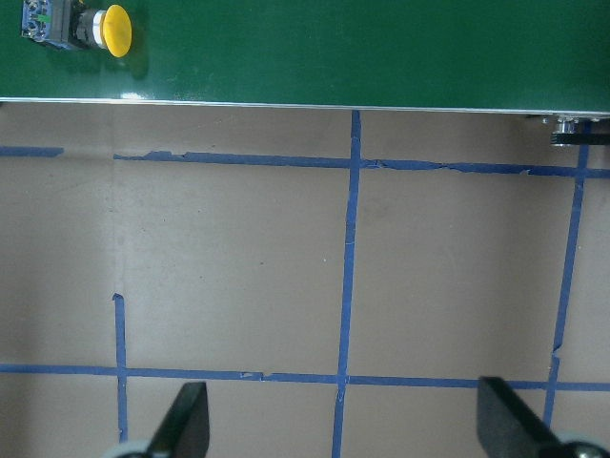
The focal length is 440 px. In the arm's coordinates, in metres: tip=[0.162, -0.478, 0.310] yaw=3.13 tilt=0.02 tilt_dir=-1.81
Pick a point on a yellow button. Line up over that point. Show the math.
Yellow button: pixel (117, 24)
Spot straight below the gripper: (317, 257)
Offset right in the image ≈ -0.160 m
Offset up in the image ≈ 0.210 m
Image right, in the arm's axes = (cos(yaw), sin(yaw)) = (cos(3.13), sin(3.13)) = (-1.000, 0.012)
Image up, in the arm's axes = (-sin(yaw), cos(yaw)) = (-0.012, -1.000)
Move = offset right * image right + offset up * image up = -0.160 * (-1.000, 0.012) + 0.210 * (-0.012, -1.000) = (0.157, -0.212) m
New position = tip + move = (0.162, -0.478) + (0.157, -0.212) = (0.319, -0.690) m
Length of the move = sqrt(0.157^2 + (-0.212)^2) = 0.264 m
Lined up to begin with (within 0.02 m)? 0.264 >= 0.02, so no
